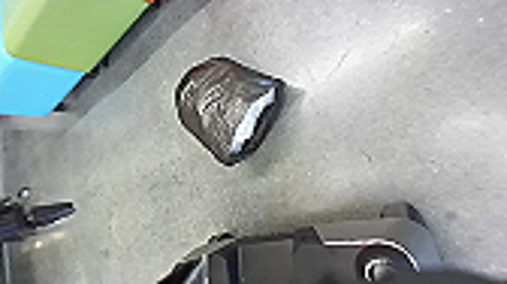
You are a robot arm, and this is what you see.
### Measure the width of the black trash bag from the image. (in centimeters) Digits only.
30.0

